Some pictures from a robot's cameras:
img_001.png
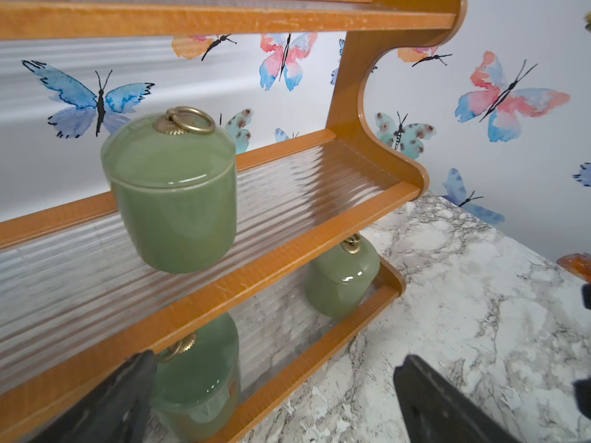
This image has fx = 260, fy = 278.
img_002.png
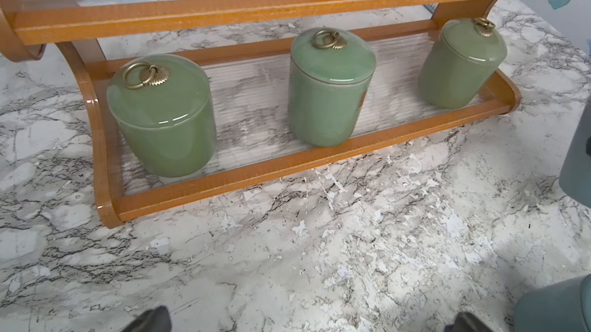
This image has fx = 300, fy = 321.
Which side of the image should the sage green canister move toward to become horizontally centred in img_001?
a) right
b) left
a) right

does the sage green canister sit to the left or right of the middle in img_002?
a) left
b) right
b) right

